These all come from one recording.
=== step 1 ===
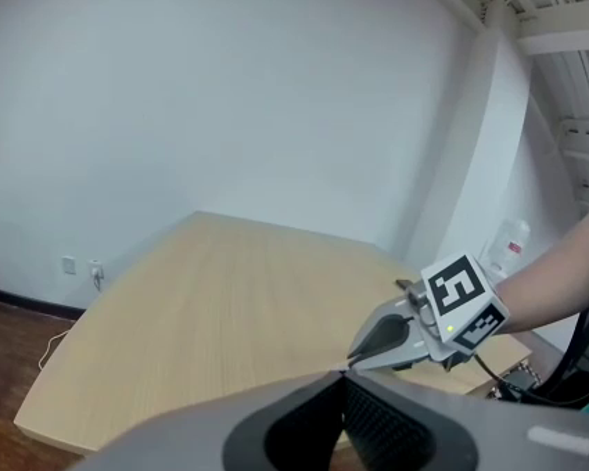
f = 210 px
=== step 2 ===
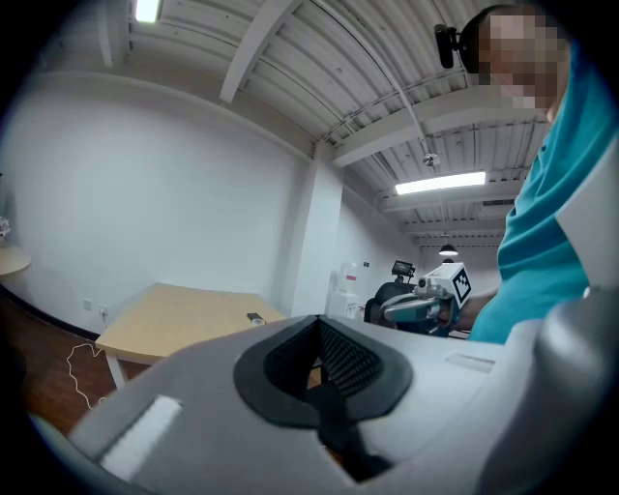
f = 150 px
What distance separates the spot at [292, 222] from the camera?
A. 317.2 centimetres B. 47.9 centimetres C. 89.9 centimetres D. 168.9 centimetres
D. 168.9 centimetres
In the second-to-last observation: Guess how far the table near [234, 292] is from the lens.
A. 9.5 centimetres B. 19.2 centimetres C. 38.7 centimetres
C. 38.7 centimetres
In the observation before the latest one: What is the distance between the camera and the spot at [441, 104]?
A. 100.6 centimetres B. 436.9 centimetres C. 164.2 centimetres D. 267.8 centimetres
A. 100.6 centimetres
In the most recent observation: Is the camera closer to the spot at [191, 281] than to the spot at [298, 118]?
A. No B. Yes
B. Yes
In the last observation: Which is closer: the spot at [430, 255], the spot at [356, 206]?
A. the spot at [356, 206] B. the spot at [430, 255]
A. the spot at [356, 206]
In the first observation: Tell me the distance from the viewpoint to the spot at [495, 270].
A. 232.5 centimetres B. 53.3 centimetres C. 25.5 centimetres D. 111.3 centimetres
D. 111.3 centimetres
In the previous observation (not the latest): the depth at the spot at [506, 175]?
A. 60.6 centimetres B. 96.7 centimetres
B. 96.7 centimetres
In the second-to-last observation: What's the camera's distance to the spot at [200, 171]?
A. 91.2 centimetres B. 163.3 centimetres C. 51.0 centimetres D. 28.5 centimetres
A. 91.2 centimetres
